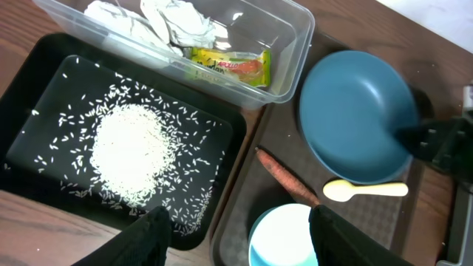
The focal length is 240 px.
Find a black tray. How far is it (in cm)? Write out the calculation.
Pixel: (41, 91)
Endpoints: (83, 216), (142, 67)
Apparent size = sqrt((142 - 83)^2 + (216 - 67)^2) = 160 px
Real size: about 20.3 cm
Depth = focal length * real size / apparent size = 240 * 20.3 / 160 = 30.4 cm
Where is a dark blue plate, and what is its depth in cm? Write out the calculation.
Pixel: (357, 106)
Endpoints: (345, 178), (370, 54)
Apparent size = sqrt((370 - 345)^2 + (178 - 54)^2) = 126 px
Real size: about 20.5 cm
Depth = focal length * real size / apparent size = 240 * 20.5 / 126 = 39.0 cm
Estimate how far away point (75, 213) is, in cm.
28.9
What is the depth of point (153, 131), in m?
0.33
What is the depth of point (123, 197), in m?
0.31
